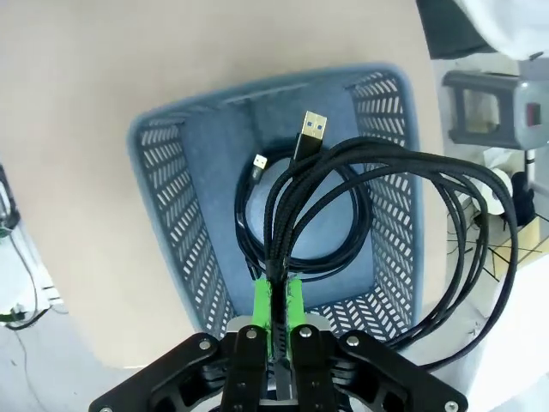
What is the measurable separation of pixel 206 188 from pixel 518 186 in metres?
1.61

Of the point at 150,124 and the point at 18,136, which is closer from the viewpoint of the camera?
the point at 150,124

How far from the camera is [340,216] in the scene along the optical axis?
37.8cm

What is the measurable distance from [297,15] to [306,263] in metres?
0.30

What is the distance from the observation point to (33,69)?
0.936 ft

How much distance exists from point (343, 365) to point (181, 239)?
0.22 meters

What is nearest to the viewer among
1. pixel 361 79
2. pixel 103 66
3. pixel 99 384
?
pixel 361 79

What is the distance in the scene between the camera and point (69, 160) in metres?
0.33

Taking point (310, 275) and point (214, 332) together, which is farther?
point (310, 275)

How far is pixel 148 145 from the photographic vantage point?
0.785ft

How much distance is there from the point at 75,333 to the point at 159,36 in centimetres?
183.9

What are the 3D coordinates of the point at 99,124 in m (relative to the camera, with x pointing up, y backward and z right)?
(0.107, -0.322, -0.211)

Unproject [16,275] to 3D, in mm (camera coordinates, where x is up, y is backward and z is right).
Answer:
(-140, -506, -573)

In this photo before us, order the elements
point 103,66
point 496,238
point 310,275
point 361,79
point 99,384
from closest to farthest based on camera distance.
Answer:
point 361,79 → point 103,66 → point 310,275 → point 496,238 → point 99,384

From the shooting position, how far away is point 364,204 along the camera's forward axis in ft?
1.18

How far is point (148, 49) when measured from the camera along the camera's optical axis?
297mm

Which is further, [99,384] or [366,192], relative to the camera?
[99,384]

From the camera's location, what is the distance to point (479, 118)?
1.12 metres

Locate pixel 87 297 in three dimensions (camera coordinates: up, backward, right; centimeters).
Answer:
(-12.8, -40.1, -28.4)

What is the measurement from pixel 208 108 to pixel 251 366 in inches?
9.71

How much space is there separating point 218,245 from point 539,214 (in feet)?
5.78

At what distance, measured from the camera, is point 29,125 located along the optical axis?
1.019 feet

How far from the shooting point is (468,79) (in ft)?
3.30
